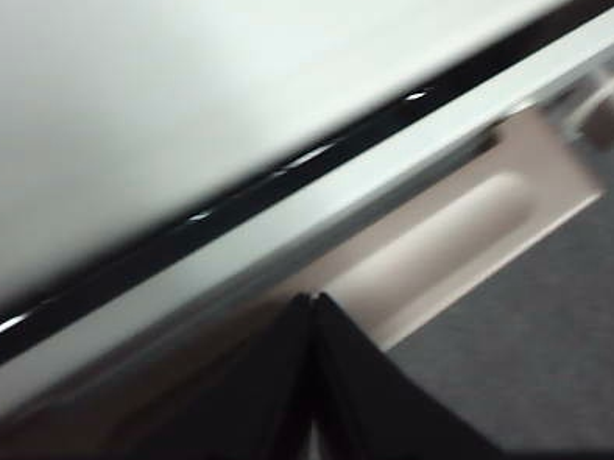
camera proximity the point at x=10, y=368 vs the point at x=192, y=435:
the point at x=192, y=435
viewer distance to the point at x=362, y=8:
14 centimetres
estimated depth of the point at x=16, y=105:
12 centimetres
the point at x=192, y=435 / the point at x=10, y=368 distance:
4 centimetres
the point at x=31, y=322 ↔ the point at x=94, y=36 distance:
5 centimetres
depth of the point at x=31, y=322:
12 centimetres
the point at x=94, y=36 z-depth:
13 centimetres
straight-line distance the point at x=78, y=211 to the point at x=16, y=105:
2 centimetres
